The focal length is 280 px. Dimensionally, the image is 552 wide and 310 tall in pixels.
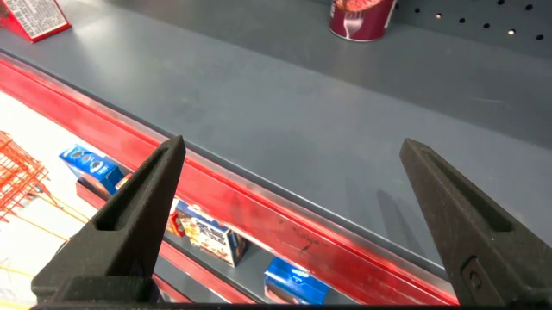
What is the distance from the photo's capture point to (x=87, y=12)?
0.347 m

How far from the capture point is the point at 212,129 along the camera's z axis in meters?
0.215

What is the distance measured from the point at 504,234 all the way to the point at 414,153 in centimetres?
4.4

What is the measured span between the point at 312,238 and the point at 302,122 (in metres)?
0.093

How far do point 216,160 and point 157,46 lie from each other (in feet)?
0.574

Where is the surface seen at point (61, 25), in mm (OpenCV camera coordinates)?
(-232, -141, 305)

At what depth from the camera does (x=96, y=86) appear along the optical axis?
9.66 inches

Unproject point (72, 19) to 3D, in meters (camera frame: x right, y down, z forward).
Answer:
(-0.240, -0.161, 0.332)

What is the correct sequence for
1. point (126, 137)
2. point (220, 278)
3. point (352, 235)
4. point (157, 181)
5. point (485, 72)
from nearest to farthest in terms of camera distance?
point (157, 181) → point (352, 235) → point (126, 137) → point (485, 72) → point (220, 278)

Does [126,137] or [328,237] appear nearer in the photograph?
[328,237]

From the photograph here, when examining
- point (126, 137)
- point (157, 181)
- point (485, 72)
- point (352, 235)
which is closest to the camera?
point (157, 181)

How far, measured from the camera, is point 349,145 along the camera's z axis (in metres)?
0.206

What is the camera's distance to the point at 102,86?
0.806 feet

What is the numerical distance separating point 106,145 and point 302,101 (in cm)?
17.0

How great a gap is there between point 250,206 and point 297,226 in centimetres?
3.4

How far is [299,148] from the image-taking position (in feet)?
0.667

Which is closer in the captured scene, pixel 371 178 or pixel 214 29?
pixel 371 178

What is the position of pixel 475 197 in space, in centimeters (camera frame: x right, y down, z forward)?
(6.4, 1.4, 8.8)

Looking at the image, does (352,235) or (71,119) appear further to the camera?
(71,119)

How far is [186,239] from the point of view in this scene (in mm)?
541

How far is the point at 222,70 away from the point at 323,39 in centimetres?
12.5

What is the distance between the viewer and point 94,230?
7.4 cm

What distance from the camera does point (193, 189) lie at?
203mm
